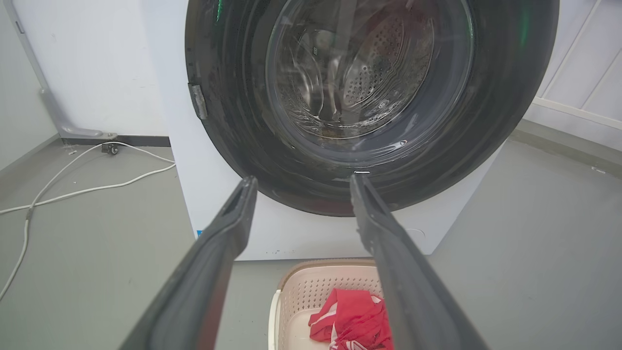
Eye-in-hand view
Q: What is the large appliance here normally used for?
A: It is normally used for washing clothes and other fabrics.
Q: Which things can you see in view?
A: There is a washing machine, a plastic basket, some red and white cloth, a pale cable and two gripper fingers.
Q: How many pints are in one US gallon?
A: There are 8 US pints in one US gallon.
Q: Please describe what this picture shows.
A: Two gripper fingers point towards a front-loading washing machine on a grey floor, with a light basket holding red and white fabric in front of it.
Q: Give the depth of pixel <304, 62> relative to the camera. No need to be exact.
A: Roughly 377 millimeters
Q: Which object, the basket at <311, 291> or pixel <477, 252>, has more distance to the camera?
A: Pixel <477, 252>
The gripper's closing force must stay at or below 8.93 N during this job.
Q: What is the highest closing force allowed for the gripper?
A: The highest closing force allowed is 8.93 N.
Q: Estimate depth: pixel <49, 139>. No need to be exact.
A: Roughly 903 millimeters
